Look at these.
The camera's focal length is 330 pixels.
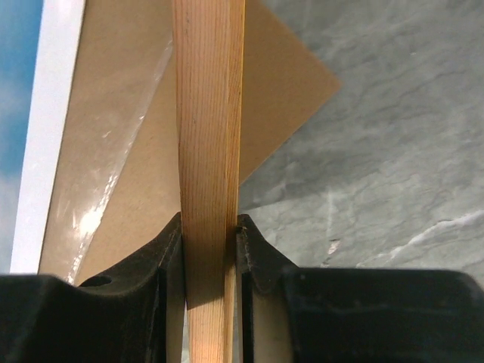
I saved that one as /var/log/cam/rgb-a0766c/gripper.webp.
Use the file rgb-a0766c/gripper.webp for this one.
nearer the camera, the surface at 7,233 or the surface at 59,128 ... The surface at 59,128
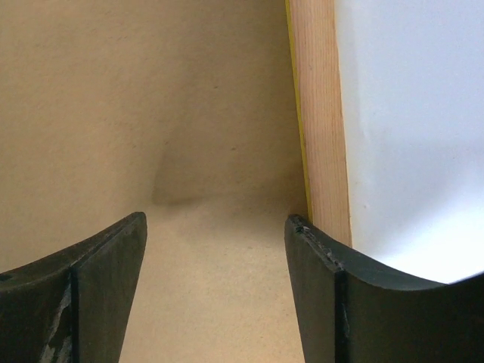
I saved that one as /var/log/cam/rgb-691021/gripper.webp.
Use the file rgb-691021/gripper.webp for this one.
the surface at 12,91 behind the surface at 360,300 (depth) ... 3.5 in
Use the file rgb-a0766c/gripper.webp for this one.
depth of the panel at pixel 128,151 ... 5.6 in
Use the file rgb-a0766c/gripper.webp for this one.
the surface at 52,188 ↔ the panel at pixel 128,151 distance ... 1.7 in
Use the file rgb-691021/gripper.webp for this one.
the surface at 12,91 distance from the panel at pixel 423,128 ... 7.4 in
